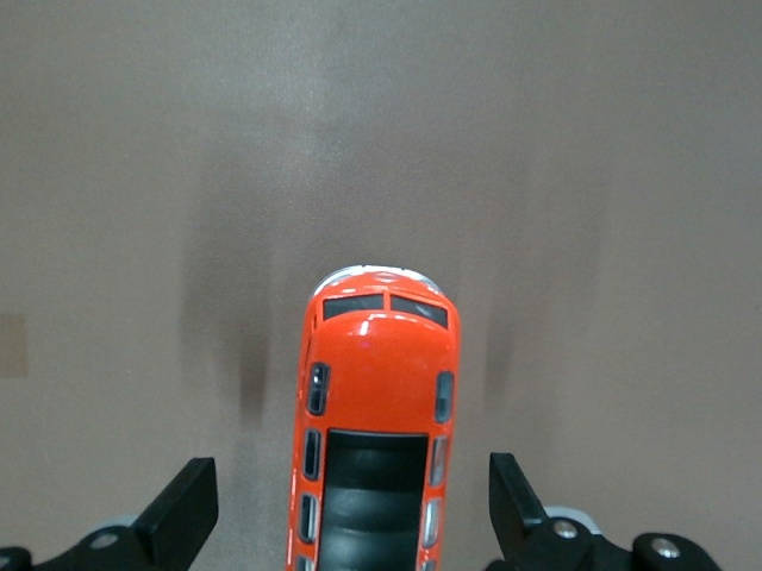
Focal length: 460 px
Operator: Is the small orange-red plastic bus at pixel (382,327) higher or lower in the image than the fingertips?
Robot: Higher.
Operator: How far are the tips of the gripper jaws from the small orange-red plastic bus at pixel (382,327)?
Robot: 3 inches.
